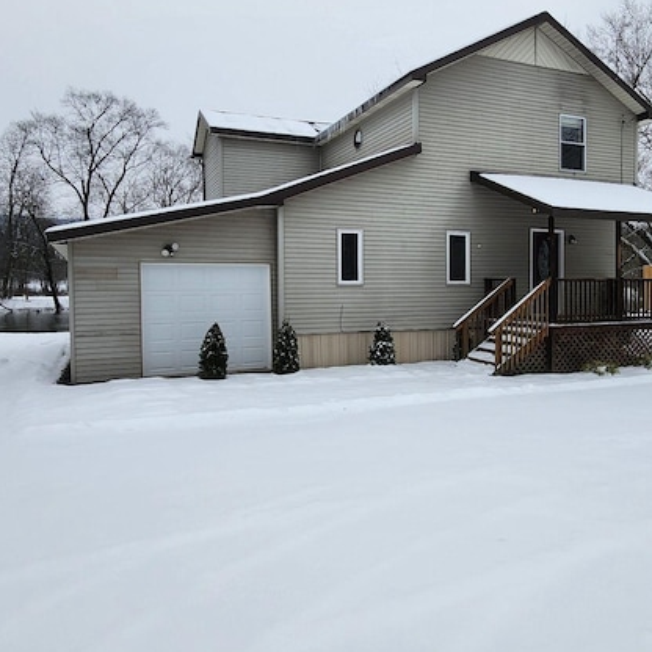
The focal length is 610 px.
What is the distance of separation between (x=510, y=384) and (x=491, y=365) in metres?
1.84

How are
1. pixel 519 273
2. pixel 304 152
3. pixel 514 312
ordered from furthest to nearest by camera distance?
pixel 304 152 → pixel 519 273 → pixel 514 312

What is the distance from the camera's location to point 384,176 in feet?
41.9

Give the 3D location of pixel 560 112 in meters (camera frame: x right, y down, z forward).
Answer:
(5.73, -5.23, 14.31)

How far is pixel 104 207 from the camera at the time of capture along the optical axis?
4334 cm

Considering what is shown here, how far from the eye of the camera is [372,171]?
12.7 m

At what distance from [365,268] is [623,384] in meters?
5.54

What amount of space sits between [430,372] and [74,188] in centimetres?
3564

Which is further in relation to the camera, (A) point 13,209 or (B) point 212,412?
(A) point 13,209

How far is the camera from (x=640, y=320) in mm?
12691

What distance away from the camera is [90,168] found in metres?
40.9

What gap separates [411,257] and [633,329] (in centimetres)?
508

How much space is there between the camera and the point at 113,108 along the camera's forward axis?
133 ft

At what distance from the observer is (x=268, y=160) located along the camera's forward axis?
17.4 m

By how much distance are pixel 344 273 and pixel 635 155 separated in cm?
896

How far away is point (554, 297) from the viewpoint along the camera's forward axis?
11918 millimetres

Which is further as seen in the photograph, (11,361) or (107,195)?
(107,195)

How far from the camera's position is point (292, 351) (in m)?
12.0

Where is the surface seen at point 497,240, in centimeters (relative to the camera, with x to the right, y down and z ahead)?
(399, -198, 1385)

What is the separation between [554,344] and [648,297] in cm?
326

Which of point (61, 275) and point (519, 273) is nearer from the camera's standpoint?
point (519, 273)

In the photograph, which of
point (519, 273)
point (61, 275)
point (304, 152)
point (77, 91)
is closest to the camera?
point (519, 273)

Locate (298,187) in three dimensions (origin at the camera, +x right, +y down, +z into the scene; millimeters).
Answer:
(-517, -2699, 11981)
